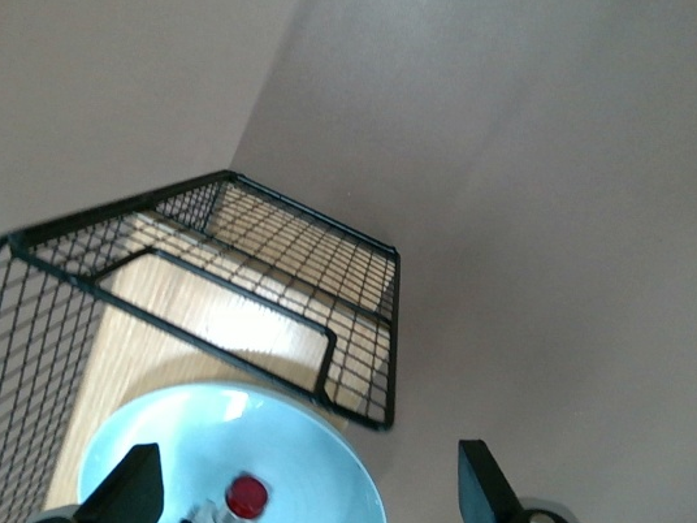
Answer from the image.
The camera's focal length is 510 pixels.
Point to the plate.
(316,469)
